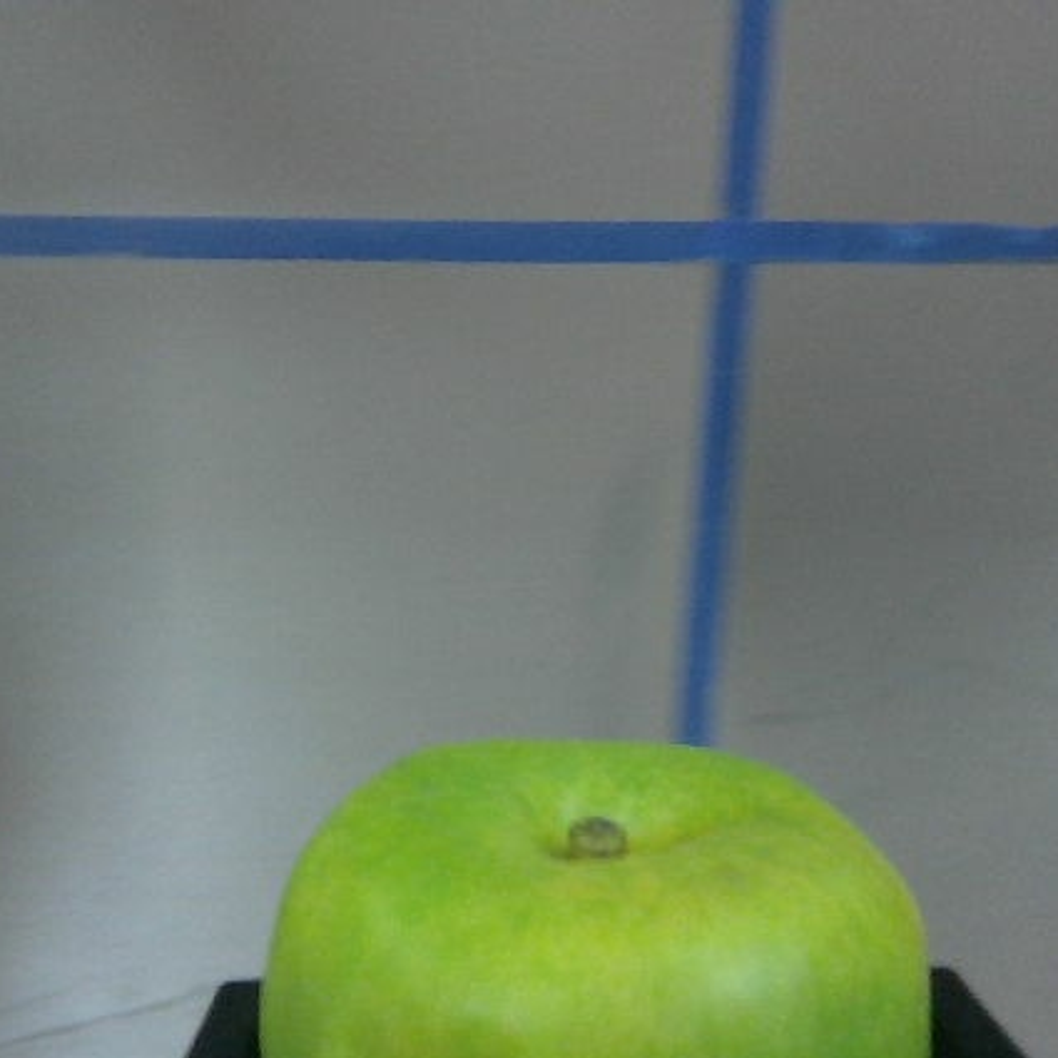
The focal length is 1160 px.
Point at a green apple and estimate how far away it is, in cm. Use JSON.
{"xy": [571, 969], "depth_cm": 11.7}
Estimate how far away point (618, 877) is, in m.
0.130
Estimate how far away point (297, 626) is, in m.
0.298
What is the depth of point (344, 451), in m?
0.293
